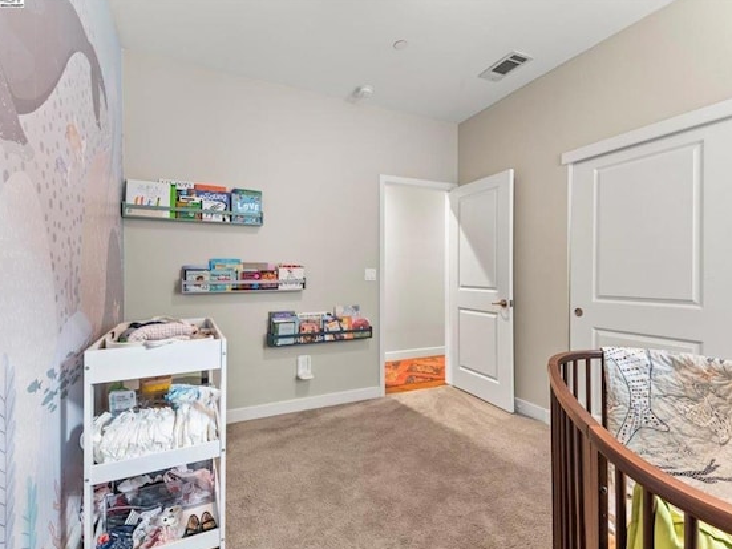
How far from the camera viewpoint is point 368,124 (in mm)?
3135

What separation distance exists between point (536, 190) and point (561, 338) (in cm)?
114

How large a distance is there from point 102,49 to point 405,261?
3.70 m

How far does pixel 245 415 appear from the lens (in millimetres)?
2640

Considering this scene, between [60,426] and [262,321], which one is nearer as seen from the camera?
[60,426]

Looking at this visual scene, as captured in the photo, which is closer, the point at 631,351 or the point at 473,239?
the point at 631,351

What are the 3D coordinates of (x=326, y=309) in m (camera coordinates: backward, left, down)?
(-2.96, 0.34, 0.30)

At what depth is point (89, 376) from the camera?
1.17m

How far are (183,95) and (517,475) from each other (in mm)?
3269

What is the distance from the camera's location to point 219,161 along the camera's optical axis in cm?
260

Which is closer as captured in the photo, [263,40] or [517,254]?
[263,40]

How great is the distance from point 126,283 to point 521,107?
3243 mm

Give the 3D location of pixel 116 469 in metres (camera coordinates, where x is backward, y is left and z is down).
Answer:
(-1.20, 0.87, 0.68)

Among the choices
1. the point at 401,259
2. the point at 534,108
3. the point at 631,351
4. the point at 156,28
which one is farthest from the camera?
the point at 401,259

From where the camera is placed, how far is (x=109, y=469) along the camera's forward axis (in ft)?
3.91

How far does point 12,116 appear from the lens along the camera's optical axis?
95 centimetres

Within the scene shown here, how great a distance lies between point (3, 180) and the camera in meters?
0.90

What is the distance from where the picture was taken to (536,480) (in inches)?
73.8

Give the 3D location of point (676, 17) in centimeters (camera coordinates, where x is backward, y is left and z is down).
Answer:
(-192, -170, -140)

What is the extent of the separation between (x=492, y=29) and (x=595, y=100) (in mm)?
839

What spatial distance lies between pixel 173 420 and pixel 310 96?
2589 millimetres

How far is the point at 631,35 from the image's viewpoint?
212cm

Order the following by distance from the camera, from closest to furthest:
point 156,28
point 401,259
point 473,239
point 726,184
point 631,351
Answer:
point 631,351 → point 726,184 → point 156,28 → point 473,239 → point 401,259
